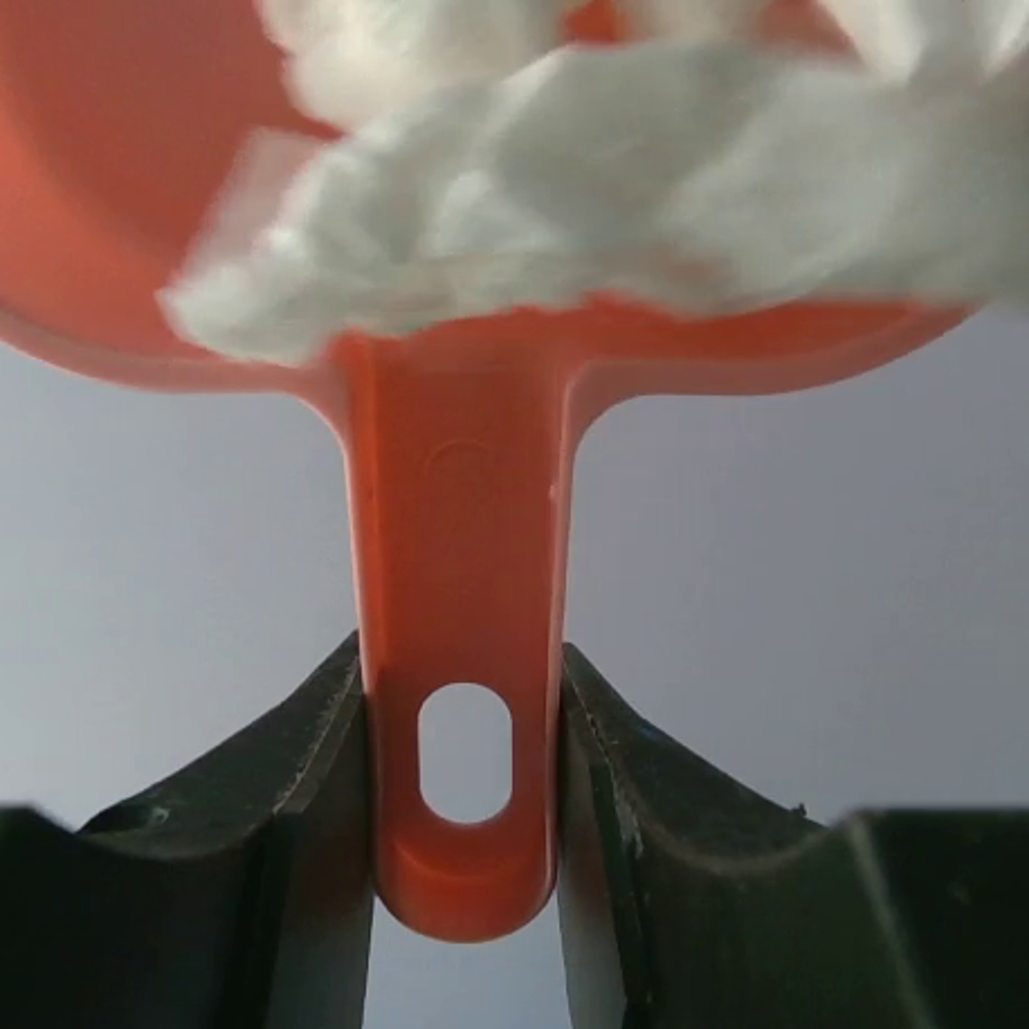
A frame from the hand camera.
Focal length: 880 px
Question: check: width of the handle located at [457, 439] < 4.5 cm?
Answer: yes

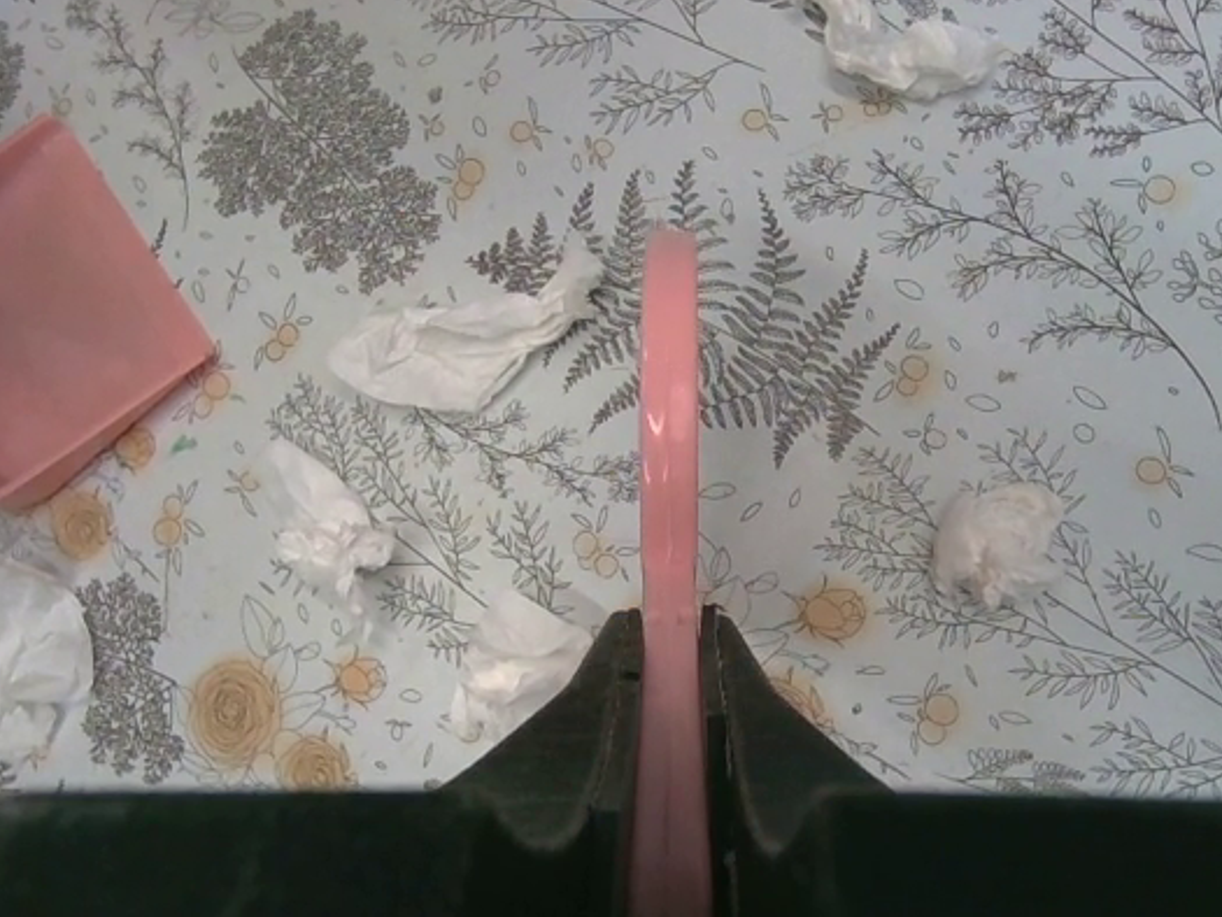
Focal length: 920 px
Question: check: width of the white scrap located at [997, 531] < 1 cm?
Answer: no

